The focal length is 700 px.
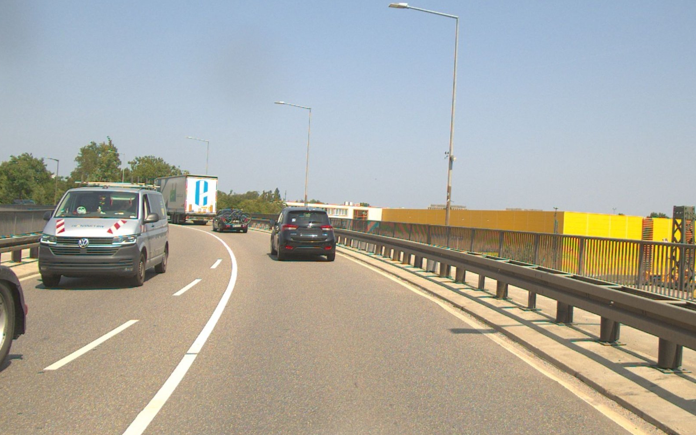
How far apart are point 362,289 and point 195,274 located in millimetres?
5020

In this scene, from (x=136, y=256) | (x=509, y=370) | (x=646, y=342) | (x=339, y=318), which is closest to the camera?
(x=509, y=370)

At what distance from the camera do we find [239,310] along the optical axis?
1047cm

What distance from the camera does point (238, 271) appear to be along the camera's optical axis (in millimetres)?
17710

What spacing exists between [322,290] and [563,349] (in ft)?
21.7

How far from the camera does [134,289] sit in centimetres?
1324

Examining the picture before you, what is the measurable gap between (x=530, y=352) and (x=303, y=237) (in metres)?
13.6

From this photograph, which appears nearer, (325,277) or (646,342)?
(646,342)

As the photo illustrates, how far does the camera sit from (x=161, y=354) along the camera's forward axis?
23.8ft

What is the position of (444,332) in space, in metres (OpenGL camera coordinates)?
(1.21, -1.38, -8.81)

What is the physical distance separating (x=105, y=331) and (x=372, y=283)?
7147 millimetres

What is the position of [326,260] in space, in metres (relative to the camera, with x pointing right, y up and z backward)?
(-0.66, -1.25, -21.38)

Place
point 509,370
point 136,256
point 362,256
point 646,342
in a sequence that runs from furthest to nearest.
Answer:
point 362,256
point 136,256
point 646,342
point 509,370

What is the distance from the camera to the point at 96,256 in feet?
45.4

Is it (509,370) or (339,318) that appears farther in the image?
(339,318)

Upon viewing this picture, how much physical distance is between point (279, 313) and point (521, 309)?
3516 mm

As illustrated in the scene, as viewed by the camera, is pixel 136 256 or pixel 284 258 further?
pixel 284 258

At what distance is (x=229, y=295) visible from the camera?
12.4 meters

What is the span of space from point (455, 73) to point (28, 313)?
69.1ft

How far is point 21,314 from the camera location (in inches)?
286

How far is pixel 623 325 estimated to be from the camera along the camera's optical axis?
304 inches

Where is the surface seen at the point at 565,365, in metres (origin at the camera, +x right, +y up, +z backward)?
(2.13, -1.38, -6.88)

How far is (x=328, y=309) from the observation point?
10.6 metres
